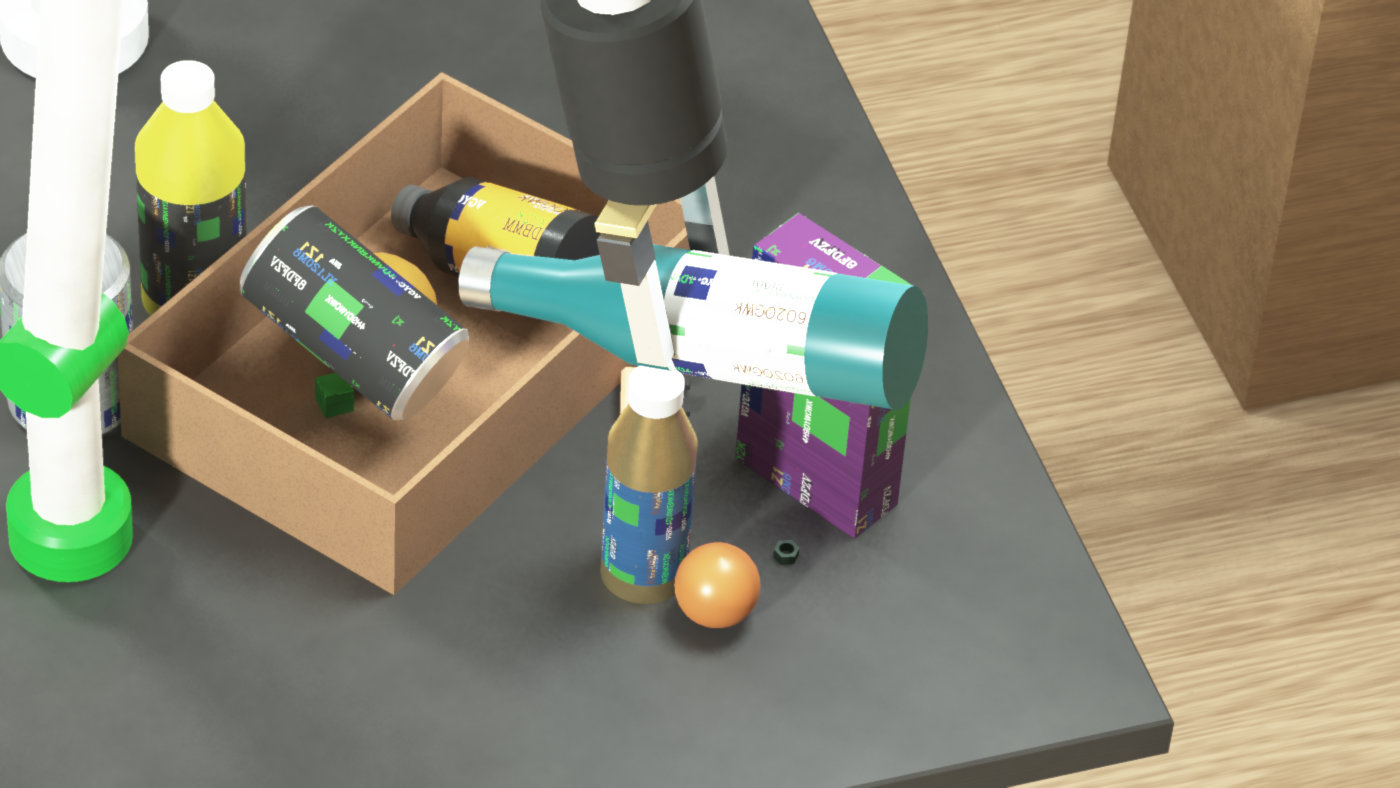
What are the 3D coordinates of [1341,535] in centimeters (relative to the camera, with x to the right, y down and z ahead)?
(49.5, 10.9, 354.8)

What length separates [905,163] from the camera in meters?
3.822

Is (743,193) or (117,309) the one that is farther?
(743,193)

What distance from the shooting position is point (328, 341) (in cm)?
259.1

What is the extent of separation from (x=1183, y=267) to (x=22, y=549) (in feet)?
4.533

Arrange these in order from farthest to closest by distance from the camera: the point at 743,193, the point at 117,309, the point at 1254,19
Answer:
the point at 1254,19 → the point at 743,193 → the point at 117,309

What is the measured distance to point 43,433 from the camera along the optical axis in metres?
2.514

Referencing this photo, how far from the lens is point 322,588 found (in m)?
2.587

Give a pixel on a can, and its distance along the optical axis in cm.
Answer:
(354,312), 258.3 cm

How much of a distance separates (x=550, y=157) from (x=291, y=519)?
302 mm

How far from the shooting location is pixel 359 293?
2586 mm

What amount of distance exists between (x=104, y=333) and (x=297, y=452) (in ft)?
0.461

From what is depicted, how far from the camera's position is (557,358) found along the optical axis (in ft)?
8.611

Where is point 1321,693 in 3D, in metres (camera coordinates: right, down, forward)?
(0.464, 0.223, 3.432)

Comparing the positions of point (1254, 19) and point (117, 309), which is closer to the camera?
point (117, 309)

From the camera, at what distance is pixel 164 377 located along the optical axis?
259.9cm

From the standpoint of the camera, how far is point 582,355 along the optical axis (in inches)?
104.39

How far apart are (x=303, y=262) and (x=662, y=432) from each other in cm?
23.9

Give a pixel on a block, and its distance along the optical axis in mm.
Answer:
(334, 395), 2666 mm
